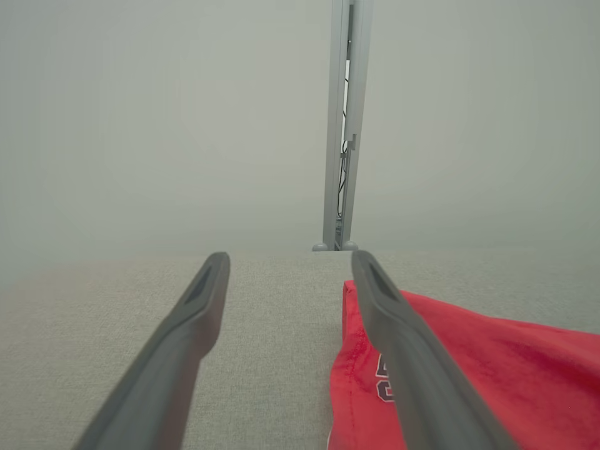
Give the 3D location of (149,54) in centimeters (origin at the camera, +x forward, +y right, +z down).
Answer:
(59.1, -29.1, -32.9)

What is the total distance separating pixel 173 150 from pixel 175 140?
2.3 cm

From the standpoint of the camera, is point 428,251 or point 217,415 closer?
point 217,415

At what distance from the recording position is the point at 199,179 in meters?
0.69

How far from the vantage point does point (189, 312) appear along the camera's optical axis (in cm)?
7.6

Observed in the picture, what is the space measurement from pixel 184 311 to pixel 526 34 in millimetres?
817

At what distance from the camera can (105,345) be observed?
0.912 feet

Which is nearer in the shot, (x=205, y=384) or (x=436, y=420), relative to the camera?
(x=436, y=420)

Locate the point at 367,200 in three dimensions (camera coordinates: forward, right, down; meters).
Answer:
(0.740, 0.161, -0.056)

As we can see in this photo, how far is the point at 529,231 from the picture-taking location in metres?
0.77

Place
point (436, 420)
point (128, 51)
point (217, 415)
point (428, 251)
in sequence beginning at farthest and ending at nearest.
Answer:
point (128, 51), point (428, 251), point (217, 415), point (436, 420)

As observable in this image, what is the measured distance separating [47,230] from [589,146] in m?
1.30

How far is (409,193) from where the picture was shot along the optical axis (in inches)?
28.83

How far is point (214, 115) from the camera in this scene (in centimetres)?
64.0

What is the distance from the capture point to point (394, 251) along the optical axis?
1.558ft

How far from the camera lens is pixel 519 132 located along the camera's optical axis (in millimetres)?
676

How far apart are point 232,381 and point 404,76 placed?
0.64 m

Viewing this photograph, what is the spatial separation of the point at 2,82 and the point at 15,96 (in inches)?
1.29

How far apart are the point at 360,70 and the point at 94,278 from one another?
1.963 ft

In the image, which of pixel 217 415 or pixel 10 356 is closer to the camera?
pixel 217 415

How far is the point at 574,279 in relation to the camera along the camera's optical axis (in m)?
0.39

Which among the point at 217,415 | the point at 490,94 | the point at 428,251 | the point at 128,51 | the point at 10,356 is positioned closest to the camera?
the point at 217,415

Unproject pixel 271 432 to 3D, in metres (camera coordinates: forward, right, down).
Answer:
(0.204, -0.020, 0.145)
